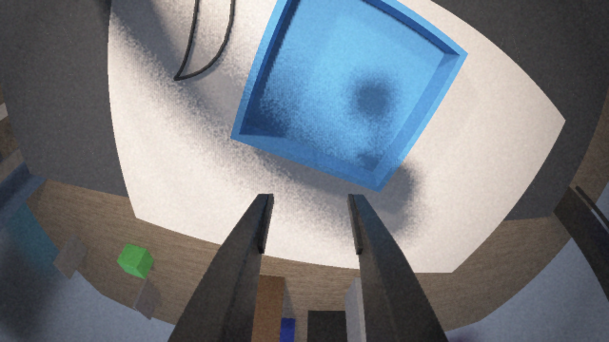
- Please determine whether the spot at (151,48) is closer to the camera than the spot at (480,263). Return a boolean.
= true
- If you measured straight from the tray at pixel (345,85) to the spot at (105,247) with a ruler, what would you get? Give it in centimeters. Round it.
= 286
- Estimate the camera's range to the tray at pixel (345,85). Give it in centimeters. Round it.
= 20
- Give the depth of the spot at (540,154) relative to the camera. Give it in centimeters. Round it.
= 23
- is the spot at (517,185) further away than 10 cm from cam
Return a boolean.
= true
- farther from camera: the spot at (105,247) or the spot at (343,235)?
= spot at (105,247)
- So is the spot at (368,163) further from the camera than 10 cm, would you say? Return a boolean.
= true
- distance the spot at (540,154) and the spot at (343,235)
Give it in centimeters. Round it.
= 38
